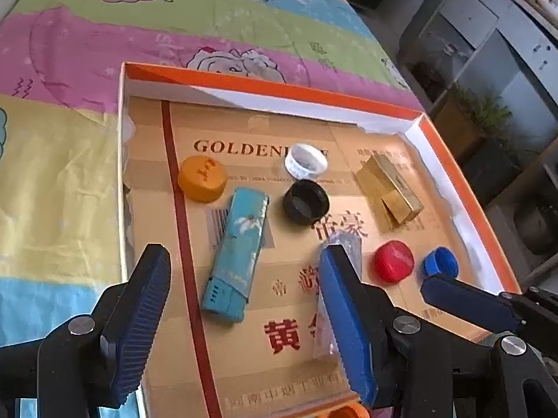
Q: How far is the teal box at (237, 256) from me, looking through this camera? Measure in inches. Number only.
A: 7.7
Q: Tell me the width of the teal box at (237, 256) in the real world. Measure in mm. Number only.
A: 23
